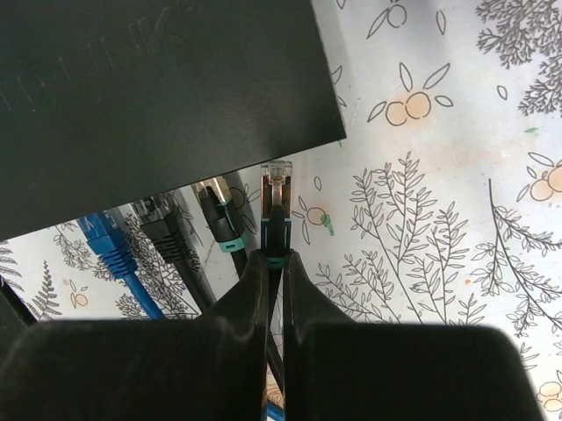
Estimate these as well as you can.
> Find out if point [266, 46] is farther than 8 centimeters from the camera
Yes
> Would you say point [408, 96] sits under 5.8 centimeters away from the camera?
No
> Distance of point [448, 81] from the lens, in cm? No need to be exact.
Estimated at 12 centimeters.
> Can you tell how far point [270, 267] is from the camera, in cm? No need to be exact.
About 12 centimeters.
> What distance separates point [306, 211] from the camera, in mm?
149 millimeters, roughly.
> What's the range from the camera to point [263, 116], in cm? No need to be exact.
It's roughly 11 centimeters from the lens.
